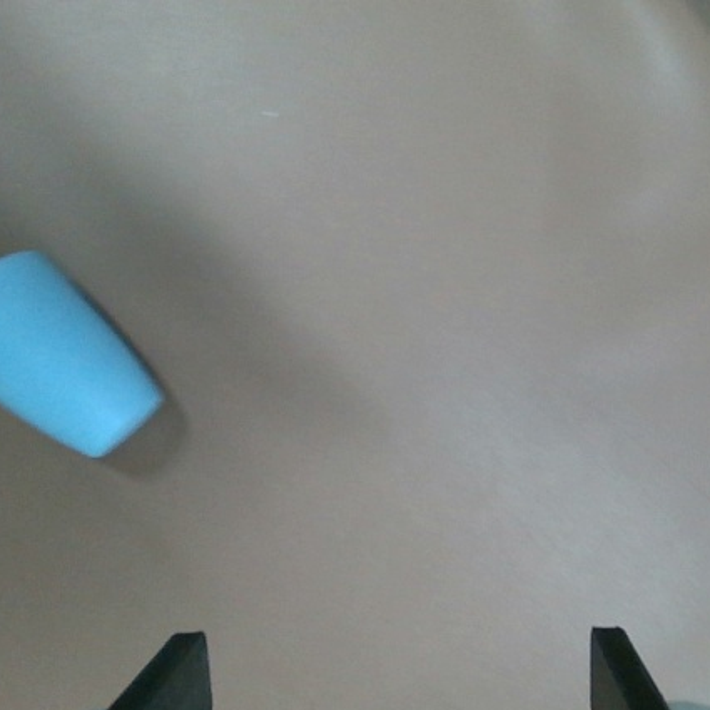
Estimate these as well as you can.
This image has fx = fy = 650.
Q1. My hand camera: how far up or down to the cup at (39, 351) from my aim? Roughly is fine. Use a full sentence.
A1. Seen from the wrist camera, the cup at (39, 351) sits off the gripper axis vertically, at 7 cm up.

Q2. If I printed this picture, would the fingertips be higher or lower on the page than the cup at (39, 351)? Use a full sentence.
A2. In the picture, the fingertips appear lower than the cup at (39, 351).

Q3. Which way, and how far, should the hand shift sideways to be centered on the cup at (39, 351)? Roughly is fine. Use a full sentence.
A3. The lateral shift required before the jaws line up with the cup at (39, 351) is 19 cm left.

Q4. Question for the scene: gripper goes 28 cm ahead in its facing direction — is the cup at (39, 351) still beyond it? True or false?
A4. False

